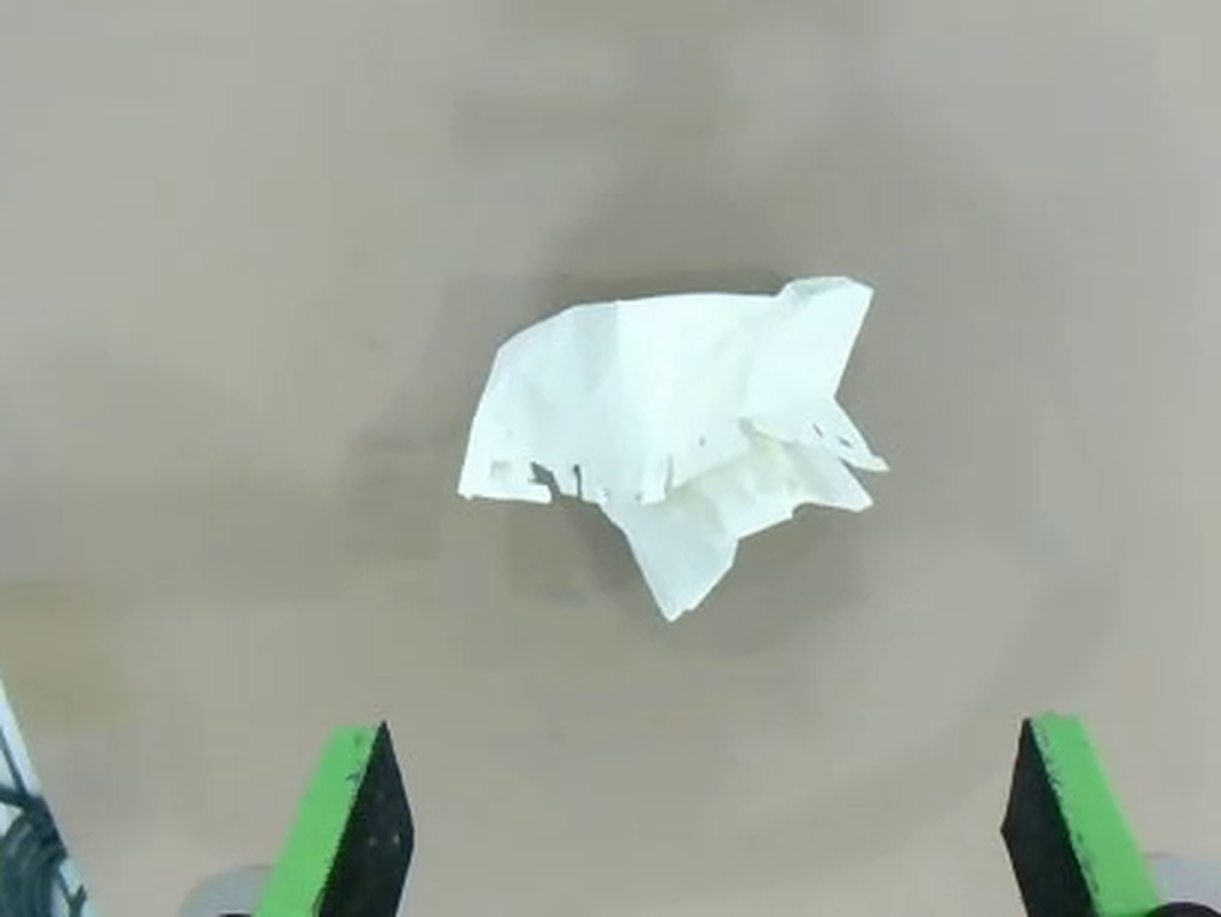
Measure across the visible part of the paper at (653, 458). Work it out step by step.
True span ≈ 8.1 cm
Opposite edges: (458, 481), (858, 434)
Span in the image = √((858 - 458)² + (481 - 434)²) = 403 px
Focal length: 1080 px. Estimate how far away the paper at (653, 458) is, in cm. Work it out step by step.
Distance = focal length × true span / span in the image = 1080 × 8.1 / 403 = 21.7 cm
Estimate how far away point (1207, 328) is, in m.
0.244
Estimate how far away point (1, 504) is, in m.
0.234
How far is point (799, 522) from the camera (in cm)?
24.9
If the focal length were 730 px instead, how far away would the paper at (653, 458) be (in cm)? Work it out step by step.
Distance = focal length × true span / span in the image = 730 × 8.1 / 403 = 14.7 cm
